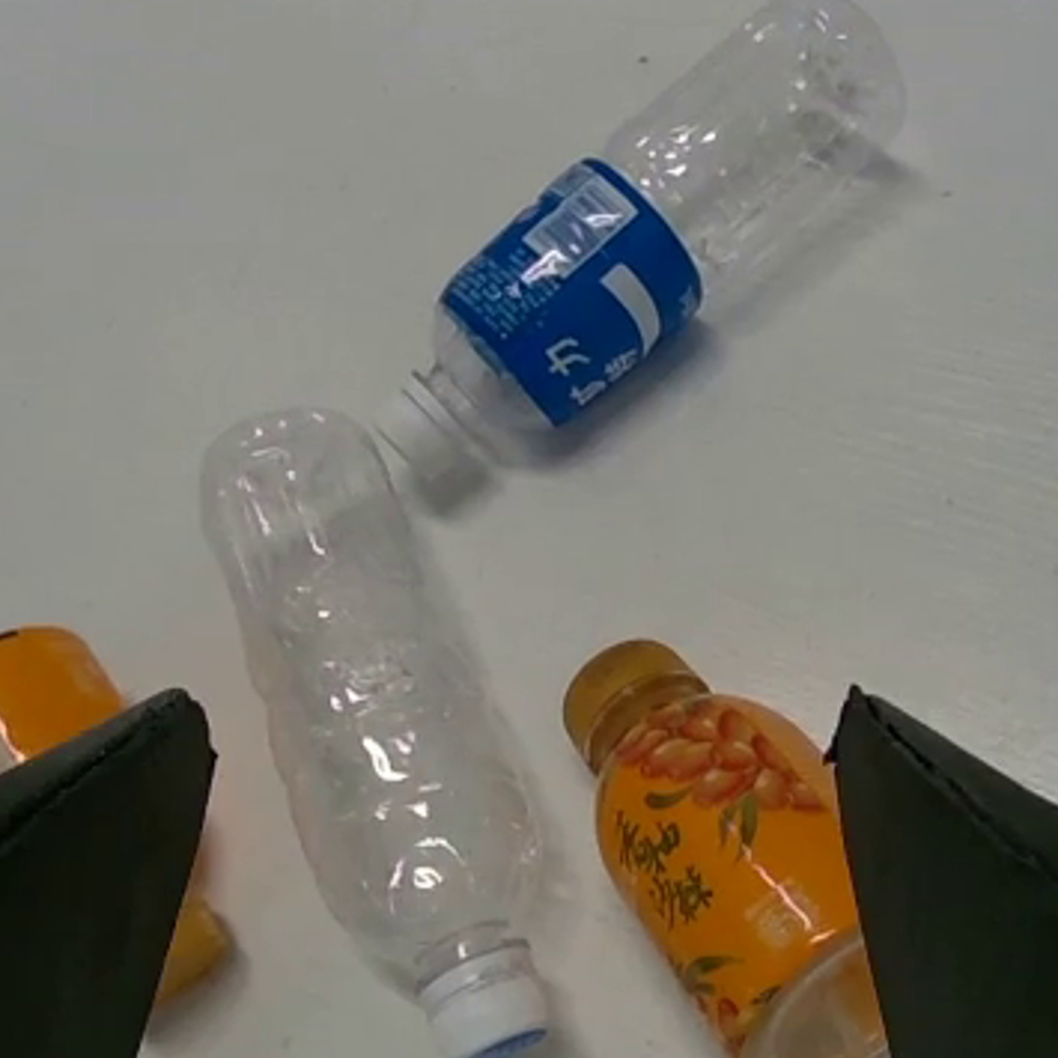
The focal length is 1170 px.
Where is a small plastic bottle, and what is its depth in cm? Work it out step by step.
Pixel: (710, 186)
Endpoints: (397, 448), (883, 40)
Apparent size = √((883 - 397)² + (448 - 40)²) = 635 px
Real size ≈ 22.0 cm
Distance from the camera = focal length · real size / apparent size = 1170 · 22.0 / 635 = 40.5 cm
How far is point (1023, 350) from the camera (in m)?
0.371
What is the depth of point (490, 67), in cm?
51.8
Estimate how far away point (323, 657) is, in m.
0.340
